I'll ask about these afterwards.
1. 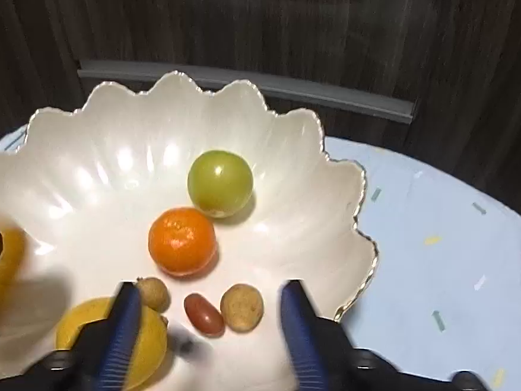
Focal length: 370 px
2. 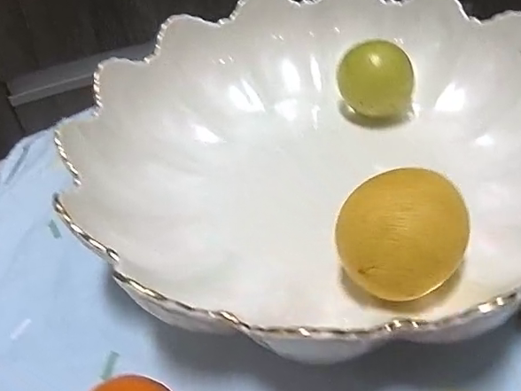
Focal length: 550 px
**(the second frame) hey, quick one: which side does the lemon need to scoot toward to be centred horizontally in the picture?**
Left

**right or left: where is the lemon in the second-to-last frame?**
Left

